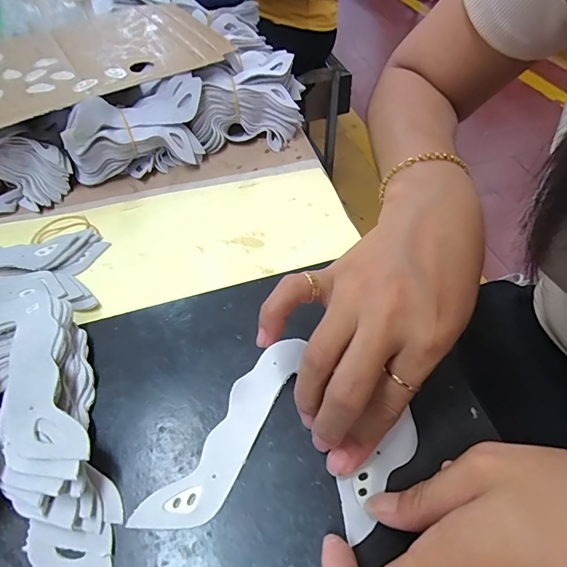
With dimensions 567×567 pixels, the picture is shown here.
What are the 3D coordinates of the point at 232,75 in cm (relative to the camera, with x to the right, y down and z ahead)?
(-5.6, -23.0, 43.5)

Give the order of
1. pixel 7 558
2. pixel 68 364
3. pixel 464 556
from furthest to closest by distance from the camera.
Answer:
pixel 68 364 → pixel 7 558 → pixel 464 556

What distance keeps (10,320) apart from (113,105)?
236 millimetres

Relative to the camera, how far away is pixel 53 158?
14.51 inches

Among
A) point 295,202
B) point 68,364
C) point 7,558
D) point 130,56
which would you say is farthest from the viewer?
point 130,56

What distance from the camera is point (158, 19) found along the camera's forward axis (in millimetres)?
482

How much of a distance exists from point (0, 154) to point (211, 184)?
0.19 m

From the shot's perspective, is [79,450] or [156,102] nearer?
[79,450]

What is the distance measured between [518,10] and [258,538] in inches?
13.03

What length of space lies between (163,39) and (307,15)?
750 millimetres

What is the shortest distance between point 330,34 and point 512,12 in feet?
3.36

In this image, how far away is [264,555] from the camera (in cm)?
18.2

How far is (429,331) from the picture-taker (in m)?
0.18

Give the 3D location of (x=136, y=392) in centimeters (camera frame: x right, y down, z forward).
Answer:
(-8.8, 6.5, 23.3)

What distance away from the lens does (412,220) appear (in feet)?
0.68

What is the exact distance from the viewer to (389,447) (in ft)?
0.68

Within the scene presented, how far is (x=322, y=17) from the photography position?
1.04 metres

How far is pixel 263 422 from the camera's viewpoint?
0.22 meters

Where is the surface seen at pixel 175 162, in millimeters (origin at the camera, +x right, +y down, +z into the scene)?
(-113, -126, 410)

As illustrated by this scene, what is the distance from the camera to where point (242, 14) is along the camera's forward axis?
1.814 ft

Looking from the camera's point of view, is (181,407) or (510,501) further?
(181,407)

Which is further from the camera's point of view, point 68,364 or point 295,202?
point 295,202

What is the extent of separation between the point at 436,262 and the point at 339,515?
13.2cm
